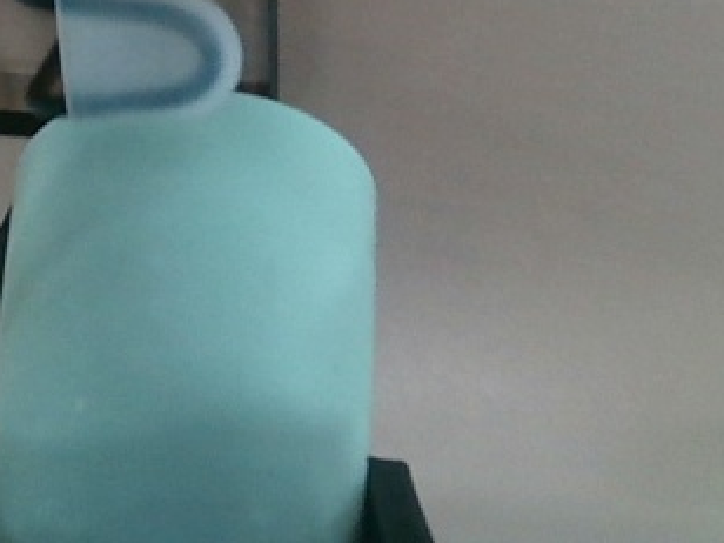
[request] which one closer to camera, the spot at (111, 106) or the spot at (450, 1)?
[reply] The spot at (111, 106).
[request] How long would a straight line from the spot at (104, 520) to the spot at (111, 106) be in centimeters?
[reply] 5.6 cm.
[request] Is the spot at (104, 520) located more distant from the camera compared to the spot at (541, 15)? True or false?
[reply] False.
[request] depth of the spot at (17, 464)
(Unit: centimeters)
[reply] 12.2 cm.
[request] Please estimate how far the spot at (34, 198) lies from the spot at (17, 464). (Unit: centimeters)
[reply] 4.1 cm.
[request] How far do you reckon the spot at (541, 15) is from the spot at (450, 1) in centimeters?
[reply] 2.8 cm.
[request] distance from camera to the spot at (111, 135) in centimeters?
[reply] 13.6 cm.
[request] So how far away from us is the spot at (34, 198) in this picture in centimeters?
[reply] 13.9 cm.
